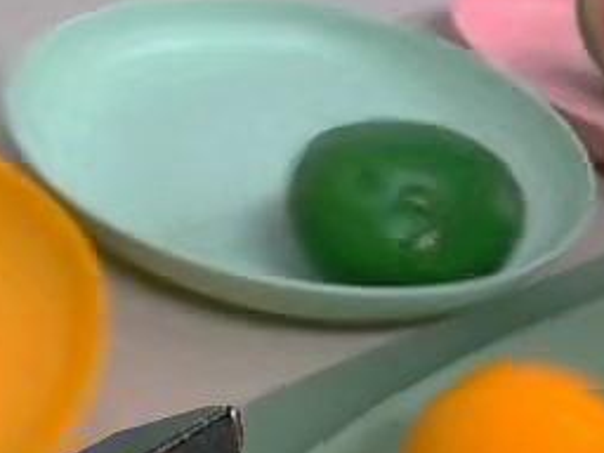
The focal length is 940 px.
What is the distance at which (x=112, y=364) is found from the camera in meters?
0.24

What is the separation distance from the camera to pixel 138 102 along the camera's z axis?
349mm

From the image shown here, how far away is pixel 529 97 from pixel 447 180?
0.12m

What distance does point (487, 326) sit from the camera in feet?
0.87

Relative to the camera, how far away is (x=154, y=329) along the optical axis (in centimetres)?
25.2

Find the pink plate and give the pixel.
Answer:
(534, 22)

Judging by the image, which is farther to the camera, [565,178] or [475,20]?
[475,20]

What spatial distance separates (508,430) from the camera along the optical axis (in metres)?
0.16

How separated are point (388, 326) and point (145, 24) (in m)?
0.18

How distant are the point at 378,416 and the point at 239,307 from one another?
5.8 centimetres

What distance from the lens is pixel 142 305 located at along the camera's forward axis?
26.0 cm

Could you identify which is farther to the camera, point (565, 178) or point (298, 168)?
point (565, 178)

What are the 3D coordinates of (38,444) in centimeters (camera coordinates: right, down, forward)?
(-5.4, 4.6, 20.2)

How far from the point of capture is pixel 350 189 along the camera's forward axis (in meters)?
0.25

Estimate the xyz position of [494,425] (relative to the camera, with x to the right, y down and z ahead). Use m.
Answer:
(0.034, 0.035, 0.158)

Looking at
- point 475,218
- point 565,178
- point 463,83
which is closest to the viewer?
point 475,218

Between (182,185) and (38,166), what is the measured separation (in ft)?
0.15

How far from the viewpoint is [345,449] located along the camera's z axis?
214 mm
